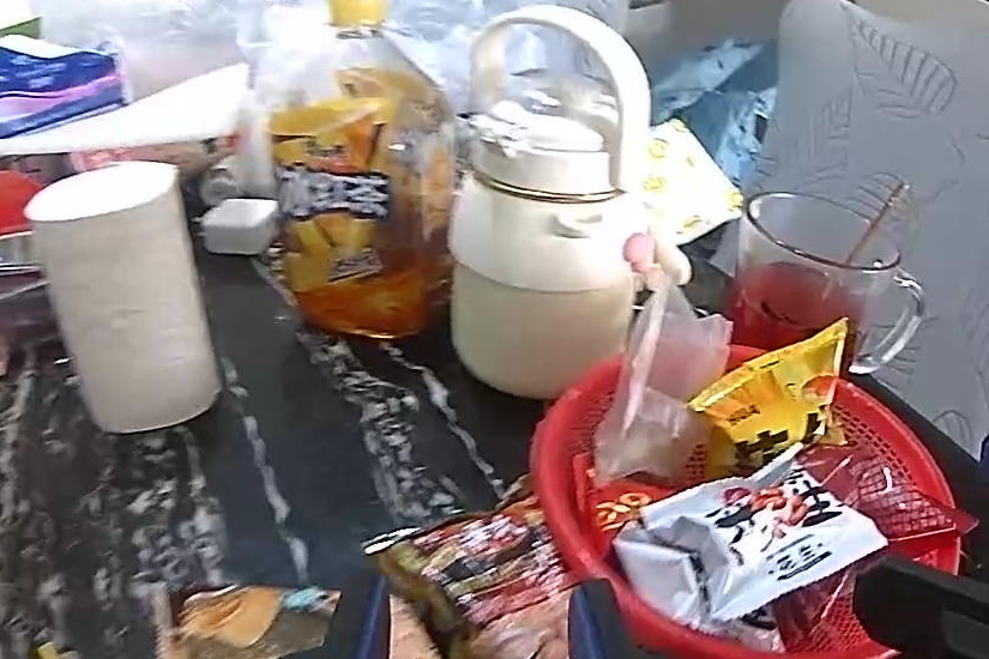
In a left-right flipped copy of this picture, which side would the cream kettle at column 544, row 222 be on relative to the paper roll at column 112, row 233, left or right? left
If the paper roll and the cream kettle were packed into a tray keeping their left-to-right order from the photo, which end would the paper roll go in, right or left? left
